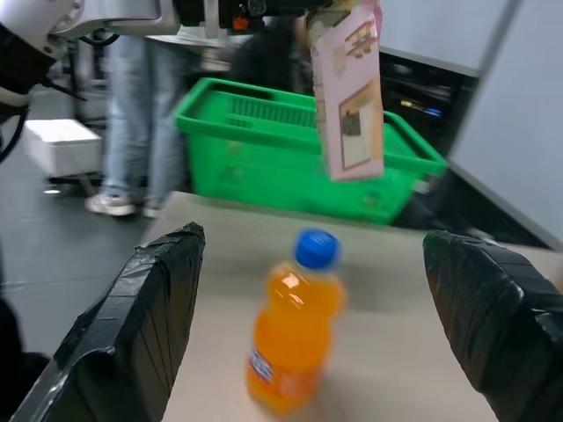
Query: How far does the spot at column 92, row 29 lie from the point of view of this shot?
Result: It's 28.7 cm away.
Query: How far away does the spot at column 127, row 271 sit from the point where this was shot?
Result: 6.9 cm.
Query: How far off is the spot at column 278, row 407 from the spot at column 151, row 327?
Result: 24.2 cm or so.
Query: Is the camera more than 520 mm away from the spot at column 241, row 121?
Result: Yes.
